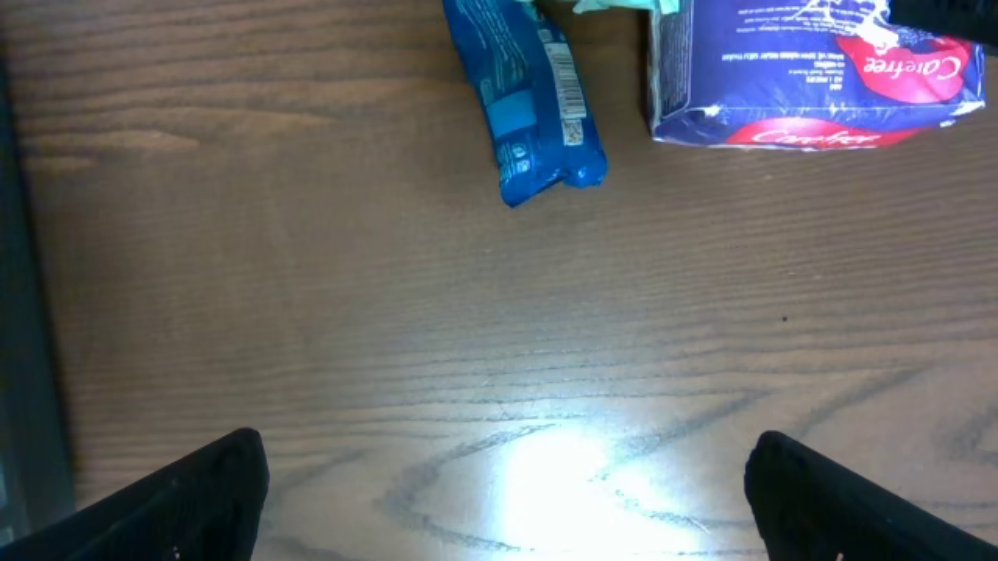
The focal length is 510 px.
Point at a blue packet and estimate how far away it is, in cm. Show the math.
Position in the image: (510, 44)
Opposite edges: (483, 104), (576, 75)
Size in the image = sqrt((576 - 483)**2 + (104 - 75)**2) = 97 px
Physical size ~ 4.5 cm
Depth = focal length * physical size / size in the image = 510 * 4.5 / 97 = 23.7 cm
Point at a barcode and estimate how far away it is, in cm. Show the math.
Position in the image: (559, 55)
Opposite edges: (557, 44), (575, 117)
Size in the image = sqrt((575 - 557)**2 + (117 - 44)**2) = 75 px
Physical size ~ 3.5 cm
Depth = focal length * physical size / size in the image = 510 * 3.5 / 75 = 23.8 cm
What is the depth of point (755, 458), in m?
0.095
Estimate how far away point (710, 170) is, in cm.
26.5
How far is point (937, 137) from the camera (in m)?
0.259
